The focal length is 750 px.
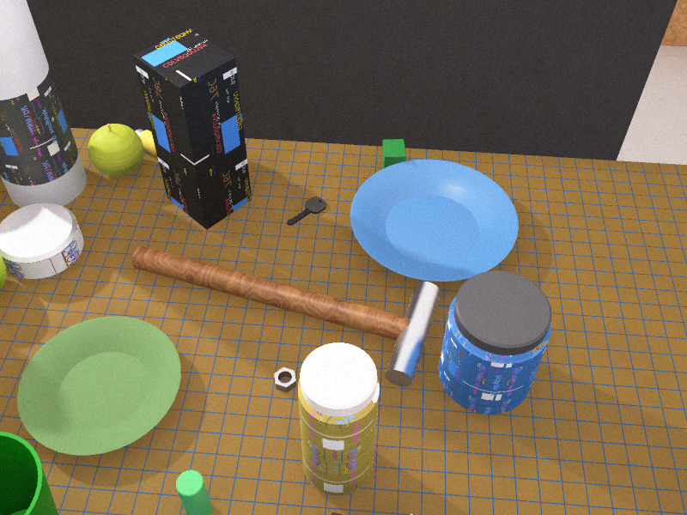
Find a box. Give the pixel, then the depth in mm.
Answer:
[196,124], 732 mm

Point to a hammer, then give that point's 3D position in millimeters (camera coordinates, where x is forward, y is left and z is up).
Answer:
(313, 305), at (743, 30, -47)

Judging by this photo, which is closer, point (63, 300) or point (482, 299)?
point (482, 299)

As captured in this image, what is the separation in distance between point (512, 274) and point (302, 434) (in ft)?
0.748

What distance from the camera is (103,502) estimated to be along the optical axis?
2.084ft

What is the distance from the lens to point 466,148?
1.244 m

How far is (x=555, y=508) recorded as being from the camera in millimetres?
636

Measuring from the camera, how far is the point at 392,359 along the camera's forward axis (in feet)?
2.311

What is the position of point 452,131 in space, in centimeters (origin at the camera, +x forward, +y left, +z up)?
(121.9, -17.6, 20.4)

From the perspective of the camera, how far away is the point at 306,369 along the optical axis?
0.545m

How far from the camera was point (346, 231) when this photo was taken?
0.838 metres

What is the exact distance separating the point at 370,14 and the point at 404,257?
1.424 ft

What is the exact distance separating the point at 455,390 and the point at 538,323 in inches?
4.22

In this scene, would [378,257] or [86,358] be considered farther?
[378,257]

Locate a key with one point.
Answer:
(310, 208)

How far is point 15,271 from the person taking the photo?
77.9 cm

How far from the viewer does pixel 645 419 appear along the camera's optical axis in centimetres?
69.1

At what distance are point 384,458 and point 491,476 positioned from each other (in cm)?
9.4

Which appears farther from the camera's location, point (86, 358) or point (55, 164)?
point (55, 164)

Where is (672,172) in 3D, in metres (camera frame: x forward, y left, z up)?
(0.905, -0.396, 0.103)

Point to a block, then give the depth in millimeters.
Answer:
[392,152], 879 millimeters
